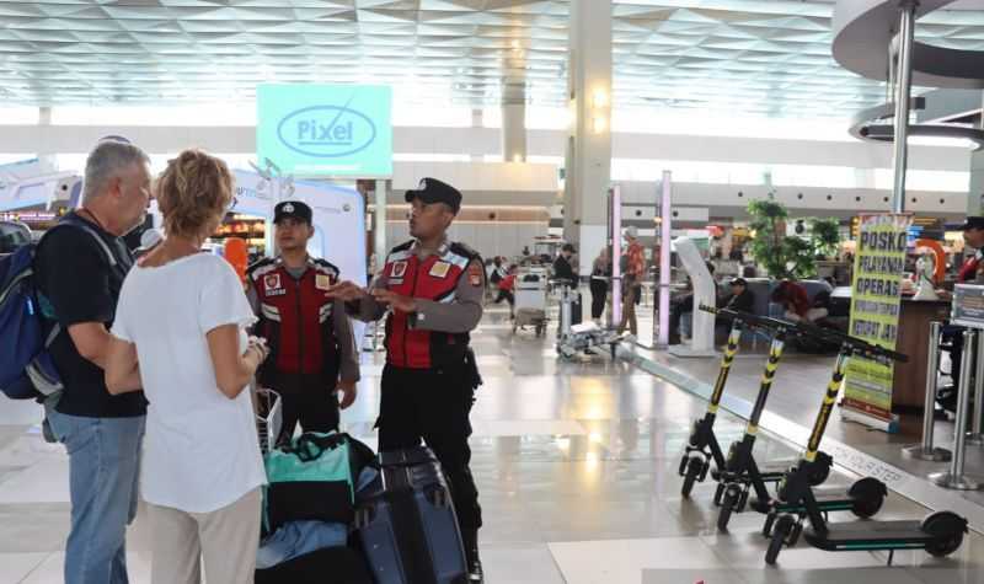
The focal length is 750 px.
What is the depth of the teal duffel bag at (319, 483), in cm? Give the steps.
Edges: (264, 461), (376, 461)
Real size ≈ 31.5 cm
Apparent size = 376 − 264 = 112 px
Depth = focal length × real size ÷ apparent size = 750 × 31.5 ÷ 112 = 210.9 cm
